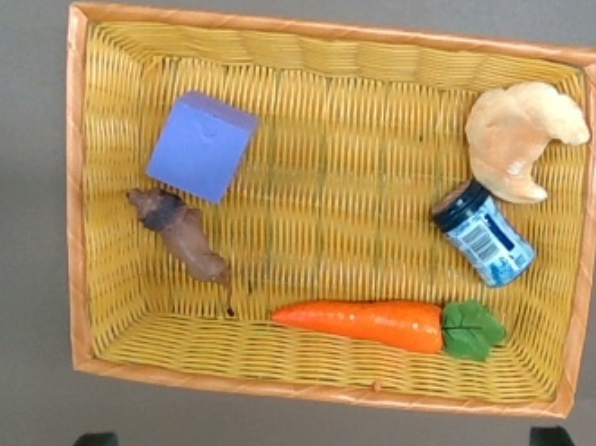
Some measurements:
- gripper axis vs the yellow tray seen at (335,29): inside 0.05 meters?
a: Yes
b: No
- b
- In this picture, how far from the camera is the yellow tray seen at (335,29)?
a: 0.500 meters
b: 1.044 meters
c: 2.177 meters
d: 4.540 meters
- a
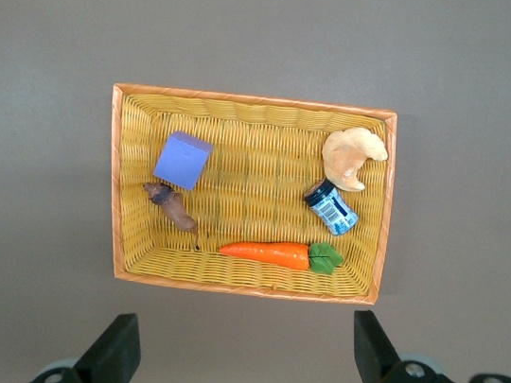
- In this picture, how far from the camera is the yellow wicker tray seen at (251,107)?
a: 0.265 meters
b: 0.512 meters
- b
